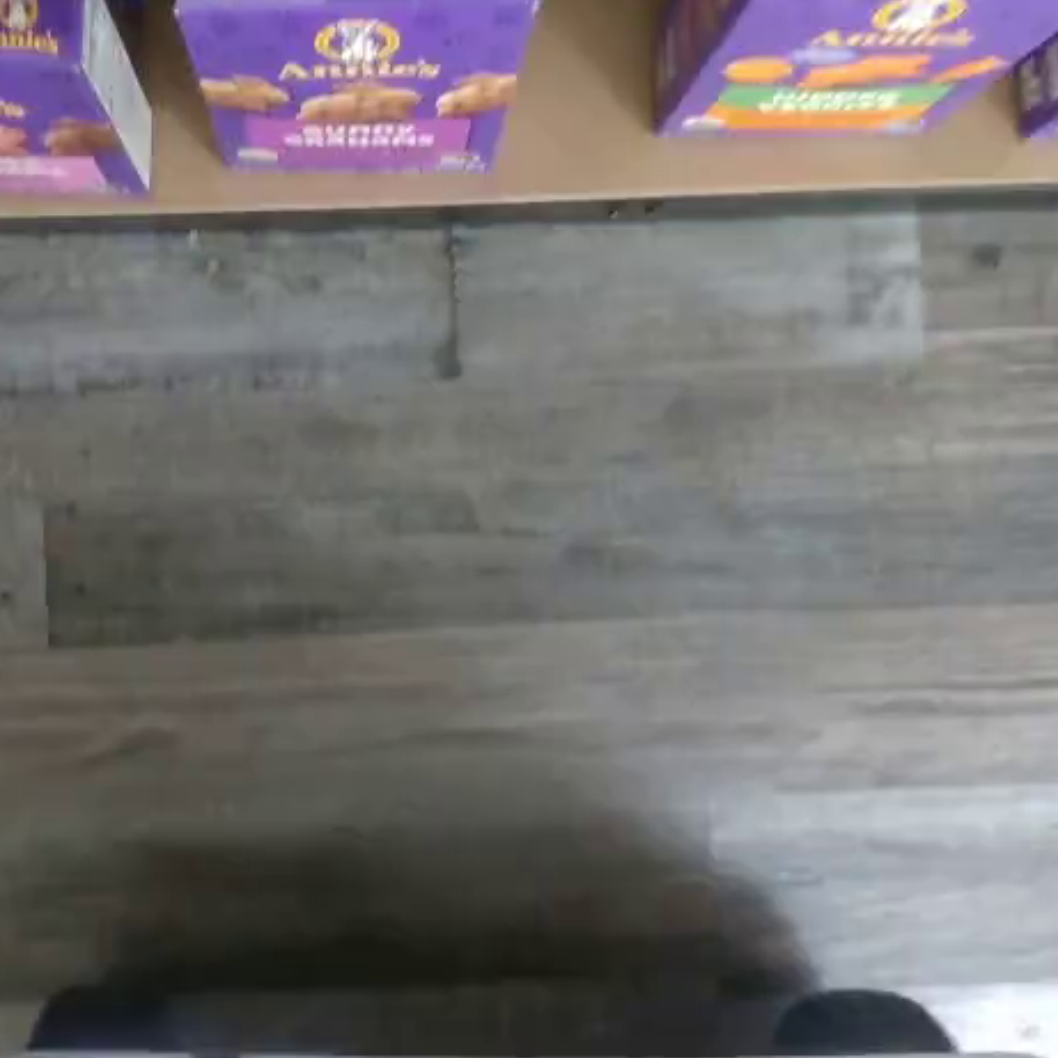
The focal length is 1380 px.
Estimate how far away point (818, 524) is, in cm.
78.2
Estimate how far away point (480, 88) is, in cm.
60.5
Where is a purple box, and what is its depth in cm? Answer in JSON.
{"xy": [329, 69], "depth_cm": 58.1}
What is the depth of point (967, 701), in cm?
77.7
